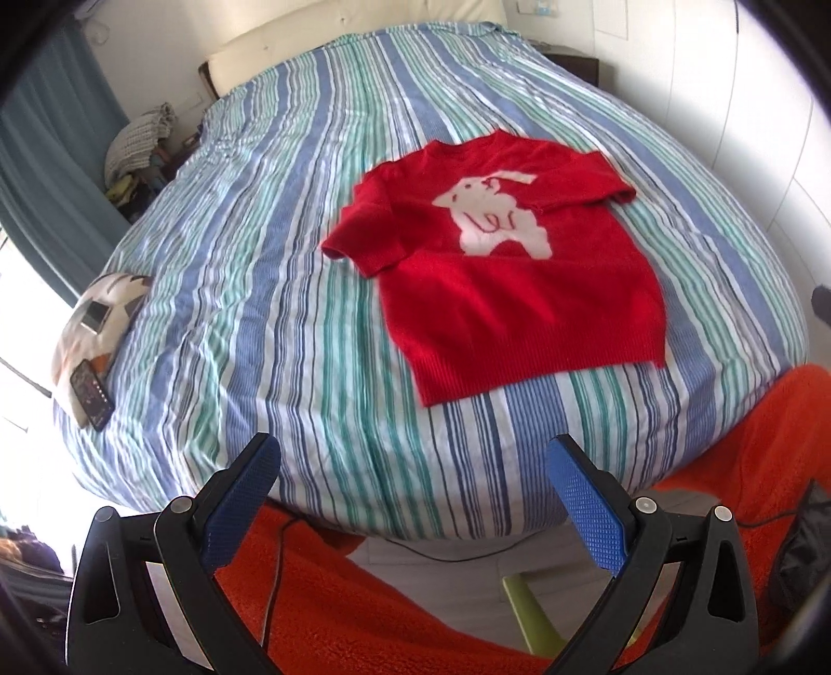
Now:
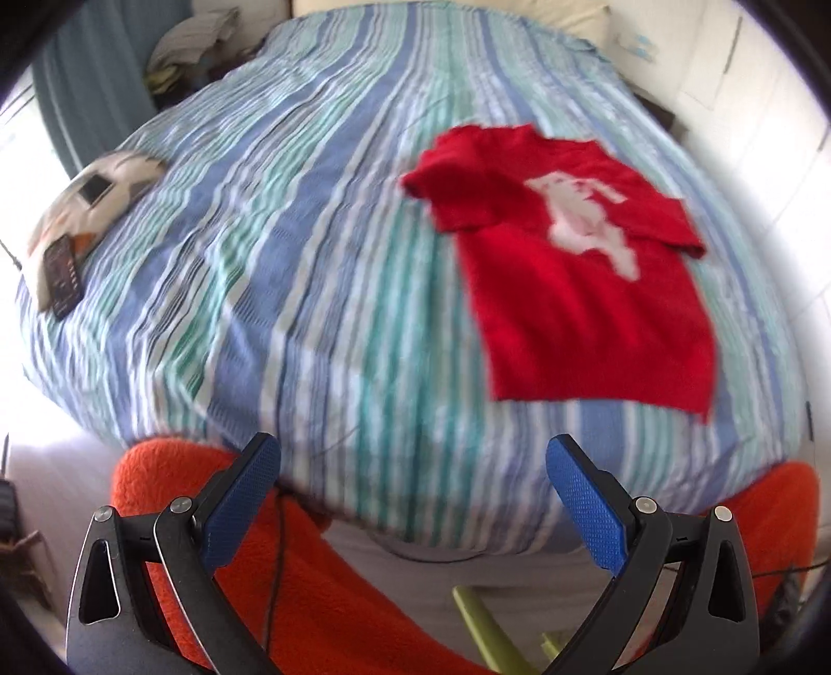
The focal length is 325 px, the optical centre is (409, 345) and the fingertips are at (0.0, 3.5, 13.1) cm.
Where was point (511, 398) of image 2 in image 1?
[437, 402]
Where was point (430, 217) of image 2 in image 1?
[355, 268]
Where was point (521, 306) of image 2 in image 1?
[434, 322]
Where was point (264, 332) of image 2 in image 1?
[251, 401]
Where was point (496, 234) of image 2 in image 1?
[410, 264]
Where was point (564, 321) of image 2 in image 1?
[477, 321]
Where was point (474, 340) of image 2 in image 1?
[400, 363]
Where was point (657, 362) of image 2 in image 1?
[586, 325]
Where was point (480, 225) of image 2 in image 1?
[396, 261]
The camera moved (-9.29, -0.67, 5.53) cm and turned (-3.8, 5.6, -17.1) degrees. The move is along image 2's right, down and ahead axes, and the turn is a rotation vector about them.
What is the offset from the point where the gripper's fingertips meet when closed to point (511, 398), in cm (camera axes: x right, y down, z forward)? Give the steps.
Match in image 1: (437, 402)
Lens distortion: small
With the camera's turn undone = (437, 402) rotated by (3.8, -5.6, 17.1) degrees = (391, 381)
Disparity in x = 391 - 511 = -120 px
Pixels from centre = 391 - 409 = -18 px
Depth = (focal length * move right - pixels from centre * move ahead) / disparity = (325 * (-9.29) - (-18) * 5.53) / (-120) = (-3019.25 - (-99.54)) / (-120) = -2919.71 / (-120) = 24.3 cm
Right of the camera ≈ 7.9 cm
Down from the camera ≈ 4.1 cm
Offset = (right, down, depth) - fingertips = (7.9, 4.1, 24.3) - (0.0, 3.5, 13.1) = (7.9, 0.6, 11.2) cm
Between the fingers? no
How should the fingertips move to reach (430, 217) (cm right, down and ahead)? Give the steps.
Match in image 1: (355, 268)
Lens distortion: small
With the camera's turn undone = (355, 268) rotated by (3.8, -5.6, 17.1) degrees = (350, 226)
Disparity in x = 350 - 430 = -80 px
Pixels from centre = 350 - 409 = -59 px
Depth = (focal length * move right - pixels from centre * move ahead) / disparity = (325 * (-9.29) - (-59) * 5.53) / (-80) = (-3019.25 - (-326.27)) / (-80) = -2692.98 / (-80) = 33.7 cm
Right of the camera ≈ 2.3 cm
Down from the camera ≈ -14.1 cm
Offset = (right, down, depth) - fingertips = (2.3, -14.1, 33.7) - (0.0, 3.5, 13.1) = (2.3, -17.6, 20.6) cm
Between the fingers? no
